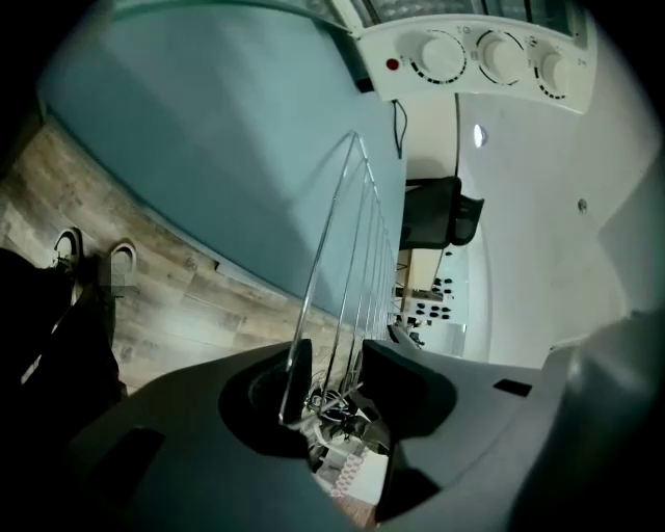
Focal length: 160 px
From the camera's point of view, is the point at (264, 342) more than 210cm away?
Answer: no
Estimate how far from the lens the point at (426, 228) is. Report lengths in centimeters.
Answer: 86
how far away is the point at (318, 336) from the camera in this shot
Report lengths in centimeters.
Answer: 144
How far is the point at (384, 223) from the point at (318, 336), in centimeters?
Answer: 141
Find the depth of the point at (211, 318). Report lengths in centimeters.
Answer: 65
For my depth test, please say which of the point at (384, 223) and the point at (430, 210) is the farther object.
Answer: point at (430, 210)
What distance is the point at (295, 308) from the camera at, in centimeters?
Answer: 118
